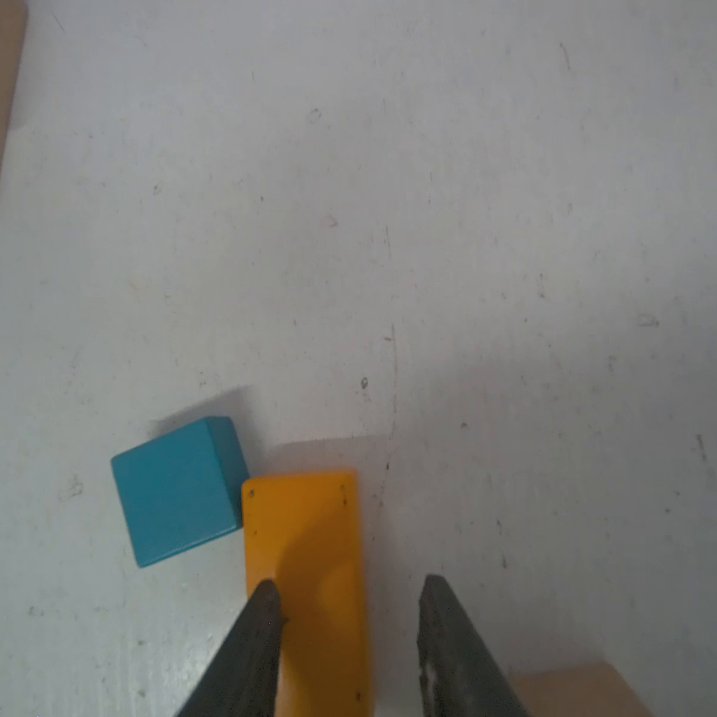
- What's the actual width across the teal cube (inches)? Number only.
= 1.3
- What's the straight distance from the tan block at (577, 689) over to the teal cube at (180, 490) (inches)? Number only.
= 4.1
- Estimate the camera's range to the teal cube. In inches, please. Number only.
= 4.0
